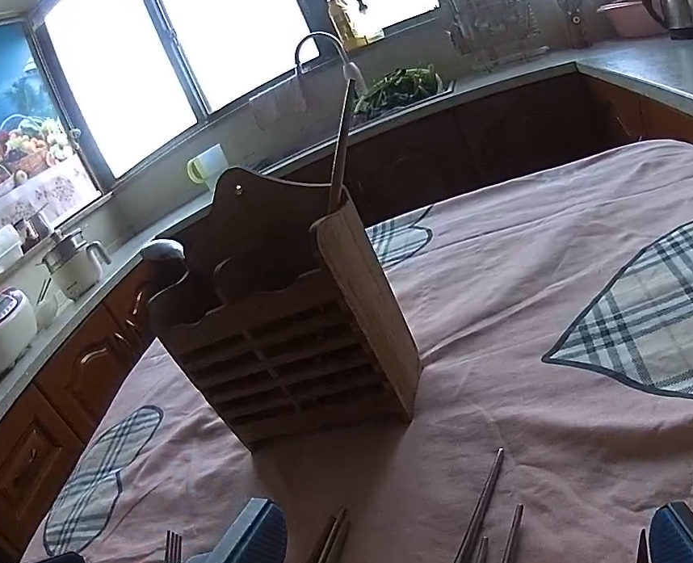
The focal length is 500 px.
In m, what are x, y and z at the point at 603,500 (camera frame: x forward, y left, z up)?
(0.187, -0.114, -0.098)

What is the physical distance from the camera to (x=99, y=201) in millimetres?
2173

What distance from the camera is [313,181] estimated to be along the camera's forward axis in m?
1.442

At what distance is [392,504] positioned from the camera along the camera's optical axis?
0.251m

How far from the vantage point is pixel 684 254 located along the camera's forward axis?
11.92 inches

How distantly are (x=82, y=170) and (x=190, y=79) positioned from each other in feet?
2.398

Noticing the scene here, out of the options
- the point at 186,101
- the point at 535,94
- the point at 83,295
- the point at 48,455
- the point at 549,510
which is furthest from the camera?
the point at 186,101

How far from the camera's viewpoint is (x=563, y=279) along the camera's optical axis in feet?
1.177

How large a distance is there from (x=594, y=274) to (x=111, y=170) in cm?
258.1

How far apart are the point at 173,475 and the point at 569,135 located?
4.099 ft

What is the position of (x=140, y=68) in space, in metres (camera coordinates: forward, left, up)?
(2.134, 1.045, 1.053)

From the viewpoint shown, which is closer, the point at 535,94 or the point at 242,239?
the point at 242,239

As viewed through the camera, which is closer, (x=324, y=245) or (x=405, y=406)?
(x=324, y=245)

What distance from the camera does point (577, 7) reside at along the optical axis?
52.78 inches

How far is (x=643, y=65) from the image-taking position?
78.0 cm

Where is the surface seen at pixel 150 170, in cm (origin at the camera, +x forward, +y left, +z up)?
(218.3, 93.5, 53.7)

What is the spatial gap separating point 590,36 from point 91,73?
2265 millimetres

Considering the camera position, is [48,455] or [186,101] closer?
[48,455]

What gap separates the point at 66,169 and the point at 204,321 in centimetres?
238.3

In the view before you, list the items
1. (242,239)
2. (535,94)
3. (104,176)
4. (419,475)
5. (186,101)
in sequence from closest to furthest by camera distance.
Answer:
(419,475)
(242,239)
(535,94)
(186,101)
(104,176)

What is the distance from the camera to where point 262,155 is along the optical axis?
2005 mm

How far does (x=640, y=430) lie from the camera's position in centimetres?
20.6

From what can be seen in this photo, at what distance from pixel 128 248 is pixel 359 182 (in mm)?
1007
